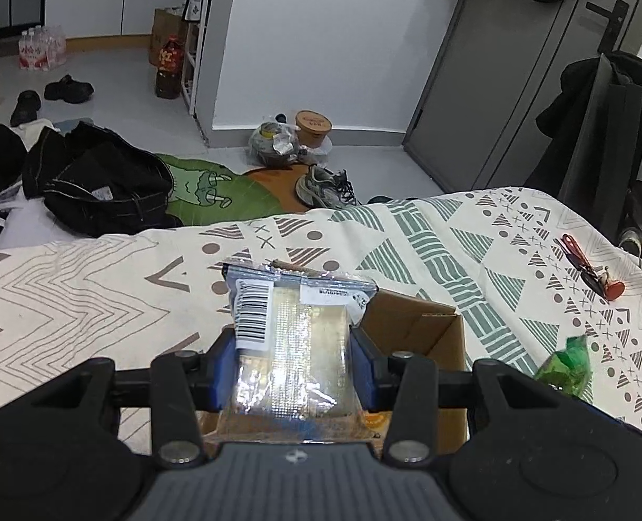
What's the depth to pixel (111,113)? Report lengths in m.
1.294 m, roughly.
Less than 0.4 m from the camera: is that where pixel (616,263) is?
No
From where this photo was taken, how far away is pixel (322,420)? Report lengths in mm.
The depth is 120 mm.
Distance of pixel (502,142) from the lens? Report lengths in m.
Approximately 1.271 m.
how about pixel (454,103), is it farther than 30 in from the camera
Yes
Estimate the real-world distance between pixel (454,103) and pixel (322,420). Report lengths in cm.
Straight line: 157.4 cm.
